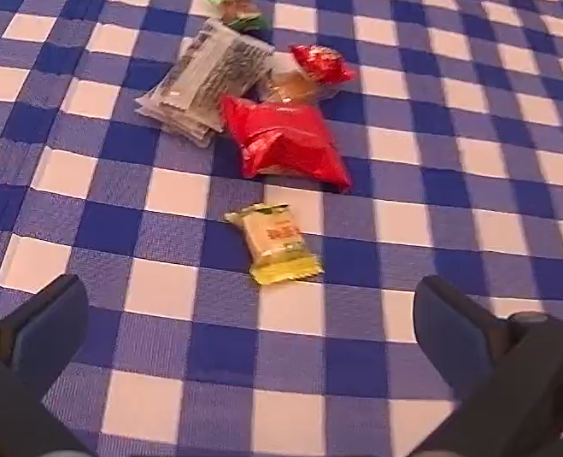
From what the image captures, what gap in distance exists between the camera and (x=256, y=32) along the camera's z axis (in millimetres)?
400

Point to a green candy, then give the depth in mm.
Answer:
[236,9], 389 mm

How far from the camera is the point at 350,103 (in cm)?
37.2

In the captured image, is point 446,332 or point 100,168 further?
point 100,168

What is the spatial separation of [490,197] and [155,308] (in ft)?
0.635

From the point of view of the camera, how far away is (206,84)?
0.328 metres

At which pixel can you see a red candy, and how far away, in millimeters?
(321, 62), 347 millimeters

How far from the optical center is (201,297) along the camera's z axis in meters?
0.274

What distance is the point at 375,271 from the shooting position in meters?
0.301

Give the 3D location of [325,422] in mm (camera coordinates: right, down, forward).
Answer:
(18, 79, 250)

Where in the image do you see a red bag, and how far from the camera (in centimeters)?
(287, 137), 30.3 centimeters

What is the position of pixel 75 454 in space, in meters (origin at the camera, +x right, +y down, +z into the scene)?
(-0.022, 0.026, 0.065)

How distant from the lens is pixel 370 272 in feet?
0.985

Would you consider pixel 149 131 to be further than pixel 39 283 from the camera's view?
Yes

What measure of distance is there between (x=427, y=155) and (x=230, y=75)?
0.395ft

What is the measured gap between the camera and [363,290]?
0.293 meters

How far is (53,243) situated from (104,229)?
0.025 m

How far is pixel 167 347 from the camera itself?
0.257 meters

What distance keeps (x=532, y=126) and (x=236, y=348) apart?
0.250 meters

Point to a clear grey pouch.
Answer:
[210, 82]

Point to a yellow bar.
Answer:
(276,244)

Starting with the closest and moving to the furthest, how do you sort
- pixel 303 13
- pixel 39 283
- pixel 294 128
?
pixel 39 283 < pixel 294 128 < pixel 303 13
